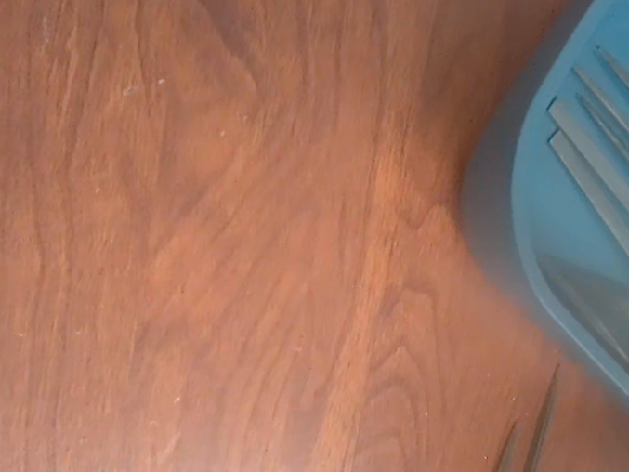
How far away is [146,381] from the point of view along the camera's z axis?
23.7 centimetres

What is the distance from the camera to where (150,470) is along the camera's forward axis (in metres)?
0.236

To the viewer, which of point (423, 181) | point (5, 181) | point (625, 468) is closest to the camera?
point (5, 181)

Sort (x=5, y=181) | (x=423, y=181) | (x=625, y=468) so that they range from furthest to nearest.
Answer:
(x=625, y=468) → (x=423, y=181) → (x=5, y=181)

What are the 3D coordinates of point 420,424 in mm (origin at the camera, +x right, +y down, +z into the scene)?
(45, 75, 258)

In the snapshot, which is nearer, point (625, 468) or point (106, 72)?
point (106, 72)

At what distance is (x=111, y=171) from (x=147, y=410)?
77 mm

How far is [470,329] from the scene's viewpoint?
0.862ft

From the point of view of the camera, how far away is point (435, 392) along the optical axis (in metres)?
0.259

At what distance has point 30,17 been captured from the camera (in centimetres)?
23.3

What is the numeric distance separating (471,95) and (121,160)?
132 millimetres

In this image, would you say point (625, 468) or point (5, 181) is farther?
point (625, 468)

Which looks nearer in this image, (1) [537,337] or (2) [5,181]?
(2) [5,181]

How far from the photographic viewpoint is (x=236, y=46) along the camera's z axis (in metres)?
0.245

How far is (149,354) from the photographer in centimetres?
23.7

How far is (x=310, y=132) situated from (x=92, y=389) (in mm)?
115

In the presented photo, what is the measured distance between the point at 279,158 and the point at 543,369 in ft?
0.467

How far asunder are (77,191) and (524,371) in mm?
184

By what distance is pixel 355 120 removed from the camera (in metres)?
0.253

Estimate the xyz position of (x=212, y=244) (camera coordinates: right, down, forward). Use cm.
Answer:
(-3.4, 0.5, 24.2)

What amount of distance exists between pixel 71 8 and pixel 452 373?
0.581 feet

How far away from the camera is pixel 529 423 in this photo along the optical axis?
0.269 metres

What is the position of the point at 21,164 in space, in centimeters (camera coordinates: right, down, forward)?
(-8.7, -1.7, 23.2)
